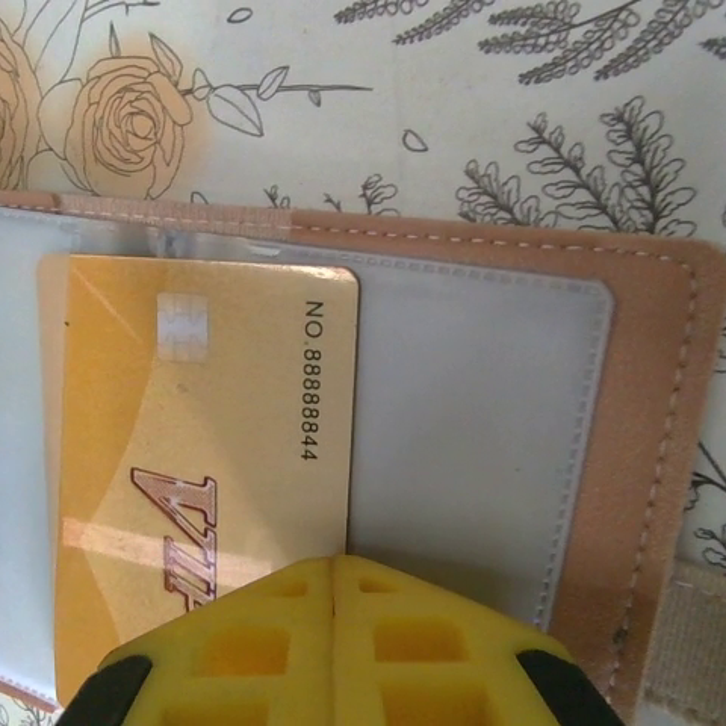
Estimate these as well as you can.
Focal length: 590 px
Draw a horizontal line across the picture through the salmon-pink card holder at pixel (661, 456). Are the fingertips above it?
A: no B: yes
A
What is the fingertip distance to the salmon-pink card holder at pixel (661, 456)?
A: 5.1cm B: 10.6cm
A
